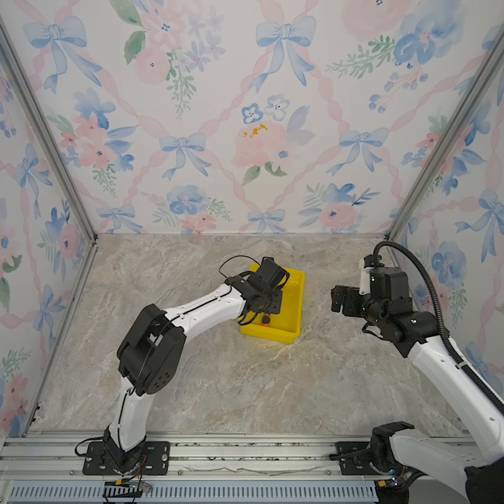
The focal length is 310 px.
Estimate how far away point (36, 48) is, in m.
0.77
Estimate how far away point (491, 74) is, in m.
0.78
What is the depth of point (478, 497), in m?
0.43
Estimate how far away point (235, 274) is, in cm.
110.5
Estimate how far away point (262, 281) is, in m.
0.71
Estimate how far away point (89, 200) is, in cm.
113.4
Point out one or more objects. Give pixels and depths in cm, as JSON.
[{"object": "aluminium base rail", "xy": [205, 468], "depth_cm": 74.8}]
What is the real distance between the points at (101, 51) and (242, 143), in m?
0.44
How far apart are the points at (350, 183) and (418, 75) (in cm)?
34.8
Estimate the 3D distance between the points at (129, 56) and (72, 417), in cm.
93.8
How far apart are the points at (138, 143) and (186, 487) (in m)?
0.94
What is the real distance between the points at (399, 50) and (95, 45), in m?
0.75
